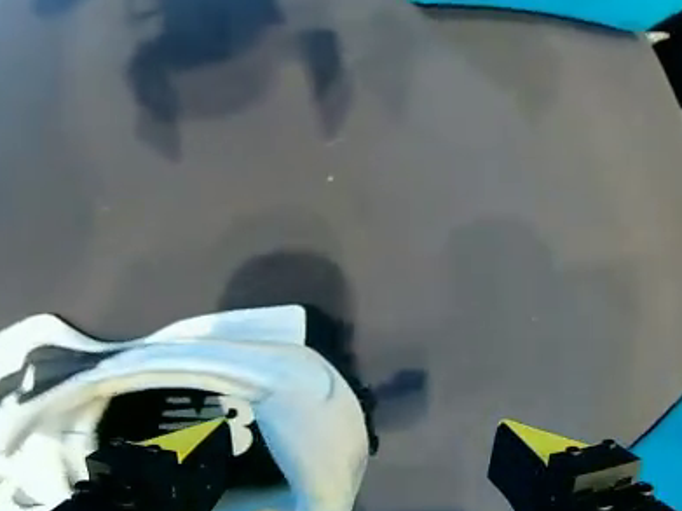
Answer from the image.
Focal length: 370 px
Please report the distance between the lens and the point at (545, 32). Reply in plain English.
I'd say 236 millimeters.
How far is the point at (126, 470) from the point at (161, 206)? Reply in plain English.
155 millimeters
Is it the point at (161, 206) or the point at (171, 492) that's farther from the camera? Reply in plain English.
That's the point at (161, 206).
camera to the point at (569, 304) distance pls
Reply in plain English.
Maybe 221 millimeters.
What is the distance between the camera and the point at (238, 279)? Reply in plain English.
That's 190 millimeters.
Work out how far the point at (126, 470) is from the camera's viewpoint. Reply in plain English.
About 60 millimeters from the camera.
Next, the distance between the point at (171, 492) and the point at (545, 32). Reply in plain English.
approx 366 millimeters
Camera-to-point at (105, 173) range? Reply in plain English.
That's 182 millimeters.
